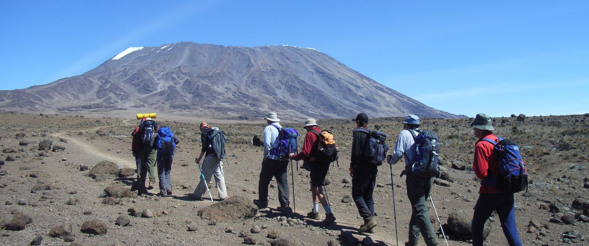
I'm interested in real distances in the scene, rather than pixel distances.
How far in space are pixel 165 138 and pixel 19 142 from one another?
11838 millimetres

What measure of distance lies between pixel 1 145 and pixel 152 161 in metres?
9.71

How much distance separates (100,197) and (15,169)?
4291 millimetres

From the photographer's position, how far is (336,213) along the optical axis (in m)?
6.56

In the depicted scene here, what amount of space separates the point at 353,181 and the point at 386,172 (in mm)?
6320

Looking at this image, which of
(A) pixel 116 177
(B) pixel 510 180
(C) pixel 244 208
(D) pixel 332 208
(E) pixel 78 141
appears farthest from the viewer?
(E) pixel 78 141

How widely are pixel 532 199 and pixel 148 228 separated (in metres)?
7.30

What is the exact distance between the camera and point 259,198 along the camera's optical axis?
20.6ft

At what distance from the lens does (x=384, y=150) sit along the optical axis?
4.85m

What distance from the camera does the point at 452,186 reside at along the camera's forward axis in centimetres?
945

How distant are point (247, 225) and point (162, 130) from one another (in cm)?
278

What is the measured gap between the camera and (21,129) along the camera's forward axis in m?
24.2

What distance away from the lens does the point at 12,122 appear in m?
31.4

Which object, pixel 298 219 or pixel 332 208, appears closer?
pixel 298 219

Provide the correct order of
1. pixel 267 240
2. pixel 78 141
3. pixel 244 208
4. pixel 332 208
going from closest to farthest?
pixel 267 240, pixel 244 208, pixel 332 208, pixel 78 141

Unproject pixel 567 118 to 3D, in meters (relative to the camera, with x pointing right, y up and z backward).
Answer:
(18.65, 0.28, -27.83)

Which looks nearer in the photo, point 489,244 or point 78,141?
point 489,244

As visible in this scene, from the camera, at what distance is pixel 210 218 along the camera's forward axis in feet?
17.9

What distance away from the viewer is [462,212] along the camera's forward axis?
539 cm

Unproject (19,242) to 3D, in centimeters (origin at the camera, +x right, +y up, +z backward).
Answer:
(-280, -121, -415)

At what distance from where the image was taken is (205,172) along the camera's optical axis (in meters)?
6.81

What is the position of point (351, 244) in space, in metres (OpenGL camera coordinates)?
(0.66, -1.40, -4.73)
